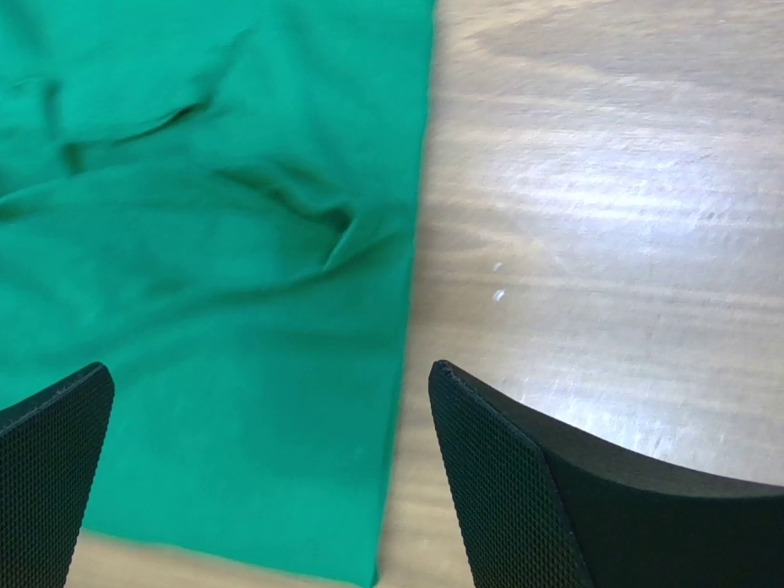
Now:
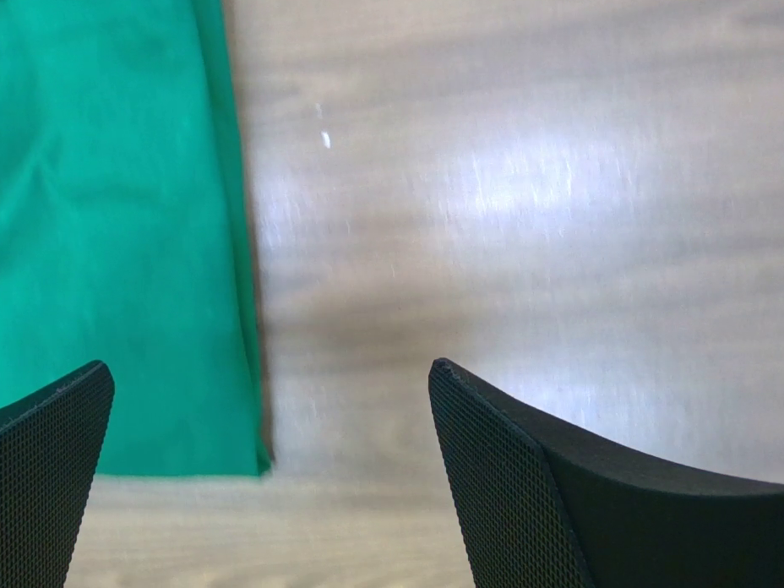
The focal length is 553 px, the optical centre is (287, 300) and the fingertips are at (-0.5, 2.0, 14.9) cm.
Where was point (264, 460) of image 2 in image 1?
[377, 574]
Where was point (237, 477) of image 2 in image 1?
[350, 584]
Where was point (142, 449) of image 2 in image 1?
[276, 550]
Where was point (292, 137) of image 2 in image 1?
[463, 287]
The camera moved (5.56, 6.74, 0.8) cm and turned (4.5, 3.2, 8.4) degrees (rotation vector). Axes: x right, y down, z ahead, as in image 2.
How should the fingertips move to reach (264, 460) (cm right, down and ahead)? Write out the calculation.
Match in image 1: (377, 574)
Lens distortion: small
Corrected for the turn = (377, 574) rotated by (-4.5, -3.2, -8.4) degrees = (392, 613)
Parallax in y = 613 − 460 = 153 px
Pixels from centre = 613 − 300 = 313 px
Depth = (focal length × move down − pixels from centre × move ahead) ÷ parallax = (553 × 6.74 − 313 × 0.8) ÷ 153 = (3727.22 − 250.4) ÷ 153 = 3476.82 ÷ 153 = 22.7 cm
Right of the camera = (x − centre x) × depth ÷ focal length = (264 − 287) × 22.7 ÷ 553 = -0.9 cm
Down from the camera = (y − centre y) × depth ÷ focal length = (460 − 300) × 22.7 ÷ 553 = 6.6 cm
Offset = (right, down, depth) − fingertips = (-0.9, 6.6, 22.7) − (-0.5, 2.0, 14.9) = (-0.4, 4.6, 7.8) cm
Between the fingers? no
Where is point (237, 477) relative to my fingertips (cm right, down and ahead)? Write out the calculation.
Match in image 1: (350, 584)
Lens distortion: small
Corrected for the turn = (350, 584) rotated by (-4.5, -3.2, -8.4) degrees = (367, 628)
Parallax in y = 628 − 477 = 151 px
Pixels from centre = 628 − 300 = 328 px
Depth = (focal length × move down − pixels from centre × move ahead) ÷ parallax = (553 × 6.74 − 328 × 0.8) ÷ 151 = (3727.22 − 262.4) ÷ 151 = 3464.82 ÷ 151 = 22.9 cm
Right of the camera = (x − centre x) × depth ÷ focal length = (237 − 287) × 22.9 ÷ 553 = -2.1 cm
Down from the camera = (y − centre y) × depth ÷ focal length = (477 − 300) × 22.9 ÷ 553 = 7.3 cm
Offset = (right, down, depth) − fingertips = (-2.1, 7.3, 22.9) − (-0.5, 2.0, 14.9) = (-1.6, 5.3, 8.0) cm
Between the fingers? no
